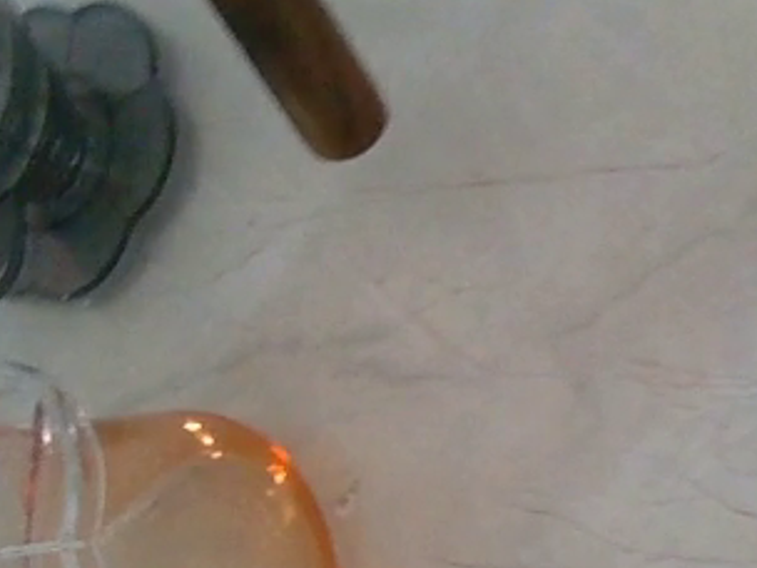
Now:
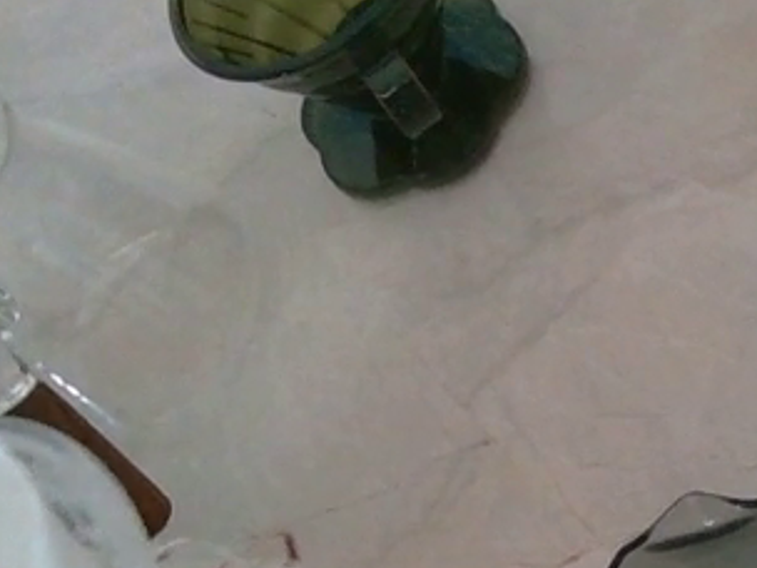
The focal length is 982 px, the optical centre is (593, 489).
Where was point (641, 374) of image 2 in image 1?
out of view
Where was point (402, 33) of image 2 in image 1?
out of view
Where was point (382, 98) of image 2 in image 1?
out of view
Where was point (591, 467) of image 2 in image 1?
out of view
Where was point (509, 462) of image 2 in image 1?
out of view
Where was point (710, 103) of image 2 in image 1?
out of view
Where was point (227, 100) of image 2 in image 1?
out of view
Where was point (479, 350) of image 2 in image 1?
out of view
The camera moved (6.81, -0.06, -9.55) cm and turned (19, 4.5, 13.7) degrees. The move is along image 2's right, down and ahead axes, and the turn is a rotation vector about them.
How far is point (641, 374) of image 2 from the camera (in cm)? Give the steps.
In image 1: out of view, so can't triangulate
Estimated depth ≈ 32.4 cm
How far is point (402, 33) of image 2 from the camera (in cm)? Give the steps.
In image 1: out of view, so can't triangulate
Estimated depth ≈ 31.5 cm
